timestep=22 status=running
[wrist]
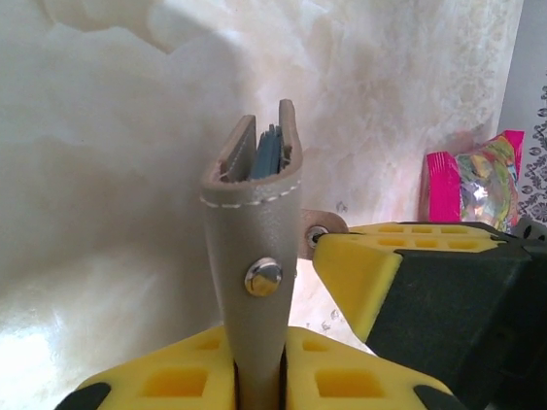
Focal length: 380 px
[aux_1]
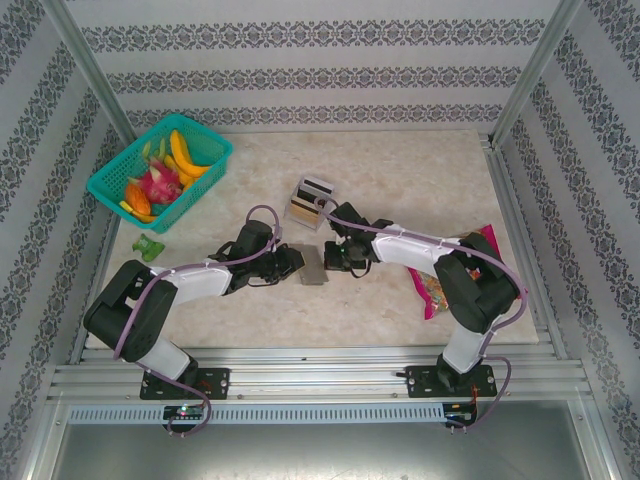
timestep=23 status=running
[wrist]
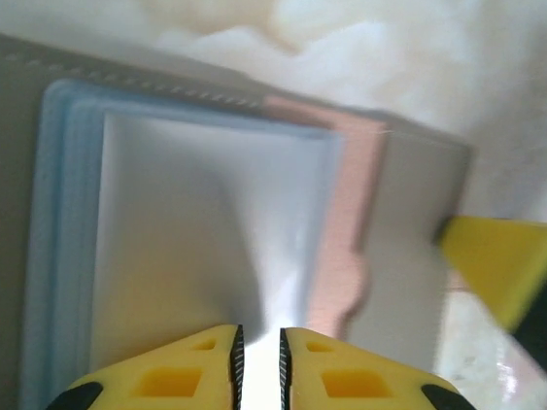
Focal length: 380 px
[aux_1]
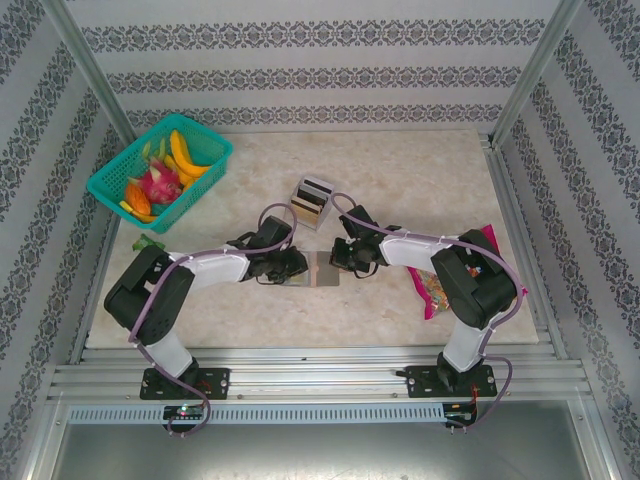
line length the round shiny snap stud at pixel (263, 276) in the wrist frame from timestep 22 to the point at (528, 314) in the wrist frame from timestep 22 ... 0.102 m
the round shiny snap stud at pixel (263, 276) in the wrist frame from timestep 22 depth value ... 0.061 m
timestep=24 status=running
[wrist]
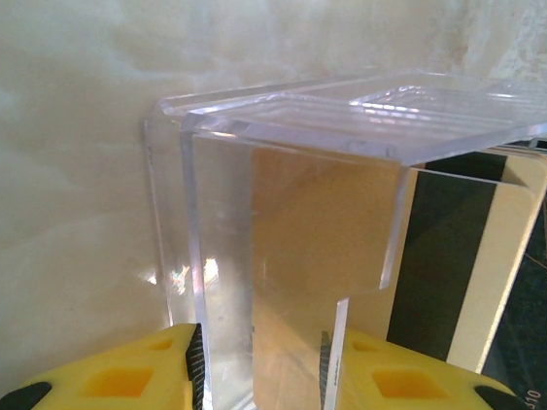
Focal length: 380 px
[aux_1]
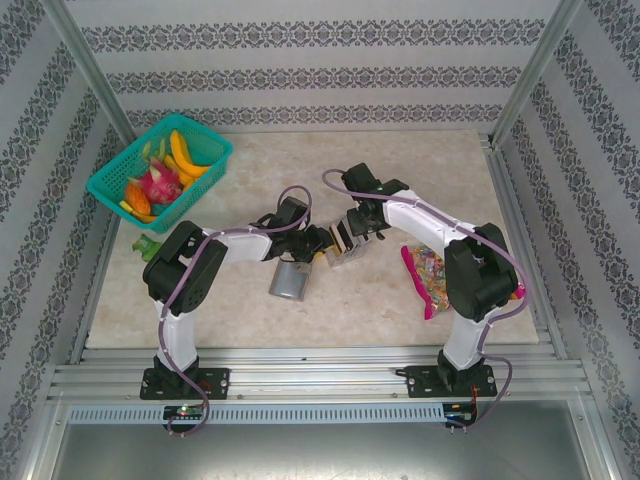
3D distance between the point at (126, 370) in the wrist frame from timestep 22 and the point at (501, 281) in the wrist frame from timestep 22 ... 0.107 m
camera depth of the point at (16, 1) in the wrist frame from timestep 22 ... 0.084 m
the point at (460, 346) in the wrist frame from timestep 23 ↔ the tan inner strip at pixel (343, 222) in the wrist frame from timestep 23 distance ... 0.118 m
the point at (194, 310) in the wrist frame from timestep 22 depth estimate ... 0.147 m
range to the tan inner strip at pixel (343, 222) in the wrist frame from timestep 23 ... 0.121 m
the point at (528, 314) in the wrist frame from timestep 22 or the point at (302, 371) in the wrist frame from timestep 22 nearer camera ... The point at (302, 371) in the wrist frame from timestep 22
